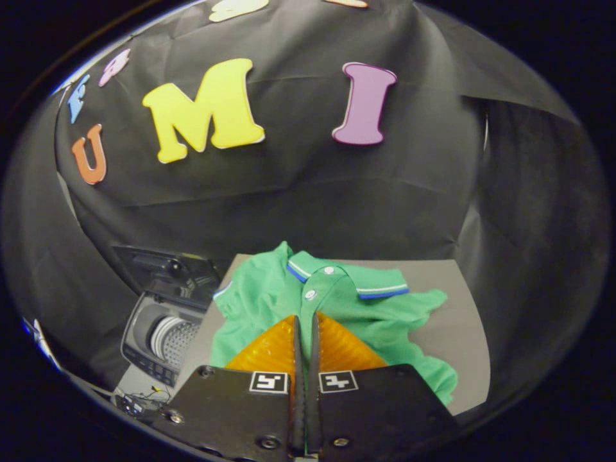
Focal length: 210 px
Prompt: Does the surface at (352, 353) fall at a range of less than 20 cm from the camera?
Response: Yes.

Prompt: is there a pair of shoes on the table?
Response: no, no shoes there

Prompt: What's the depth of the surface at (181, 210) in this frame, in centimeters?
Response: 64.6

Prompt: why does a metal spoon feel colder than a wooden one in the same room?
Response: metal conducts heat away from your hand faster than wood does.

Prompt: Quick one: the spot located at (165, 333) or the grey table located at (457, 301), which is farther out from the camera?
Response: spot located at (165, 333)

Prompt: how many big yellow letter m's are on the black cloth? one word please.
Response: one

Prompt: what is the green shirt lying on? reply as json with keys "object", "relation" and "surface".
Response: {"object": "green shirt", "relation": "on", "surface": "grey table"}

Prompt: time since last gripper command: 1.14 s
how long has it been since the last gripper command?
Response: it has been 1.14 s since the last gripper command.

